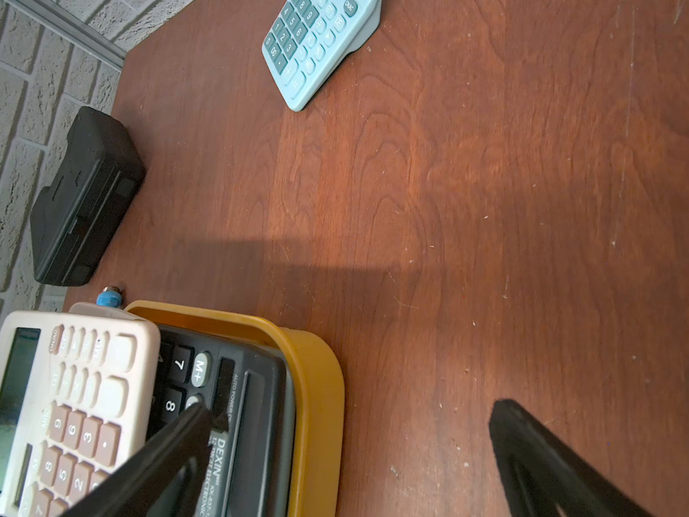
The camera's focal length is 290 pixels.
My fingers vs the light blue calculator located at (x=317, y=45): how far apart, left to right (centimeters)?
3.6 cm to the left, more or less.

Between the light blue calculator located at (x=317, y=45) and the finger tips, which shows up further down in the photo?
The finger tips are further down in the photo.

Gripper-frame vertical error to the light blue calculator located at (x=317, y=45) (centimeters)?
Nudge it 12.8 cm up.

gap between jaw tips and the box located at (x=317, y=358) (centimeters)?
approx 9.0 cm

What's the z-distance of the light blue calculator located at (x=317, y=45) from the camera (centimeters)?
Its depth is about 26.5 cm.

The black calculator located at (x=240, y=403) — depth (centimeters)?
14.8 cm from the camera.

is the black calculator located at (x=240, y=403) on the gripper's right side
no

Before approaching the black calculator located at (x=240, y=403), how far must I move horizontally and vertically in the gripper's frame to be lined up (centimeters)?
It's 5.9 cm to the left and 4.2 cm down.

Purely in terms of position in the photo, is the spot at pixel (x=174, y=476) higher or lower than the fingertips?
The spot at pixel (x=174, y=476) is lower in the photo.

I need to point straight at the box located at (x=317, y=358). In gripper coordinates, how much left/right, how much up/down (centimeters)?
To center the box located at (x=317, y=358) on the tool axis, the gripper moves 2.4 cm to the left and 4.8 cm down.

